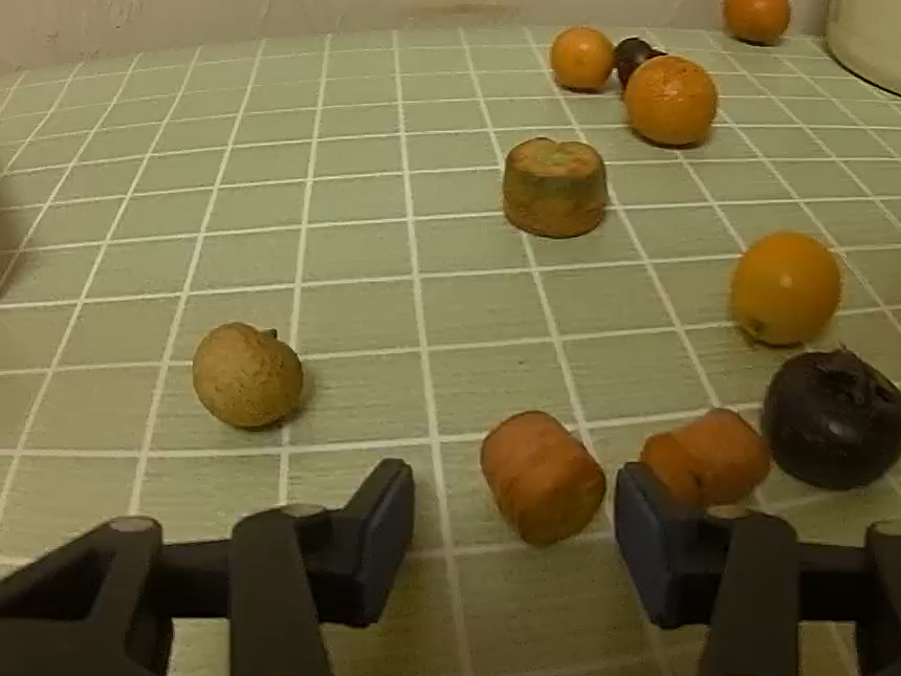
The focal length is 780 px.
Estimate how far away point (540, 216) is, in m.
0.261
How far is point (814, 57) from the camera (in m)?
0.448
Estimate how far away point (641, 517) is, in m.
0.117
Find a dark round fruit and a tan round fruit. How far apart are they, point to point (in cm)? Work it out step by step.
Dark round fruit: pixel (836, 426), depth ~ 17.5 cm
Tan round fruit: pixel (248, 378), depth ~ 17.7 cm
Difference across the image ~ 14.1 cm
Depth difference = 17.7 - 17.5 = 0.2 cm
Distance = sqrt(difference across the image**2 + depth difference**2) = sqrt(14.1**2 + 0.2**2) = 14.1 cm
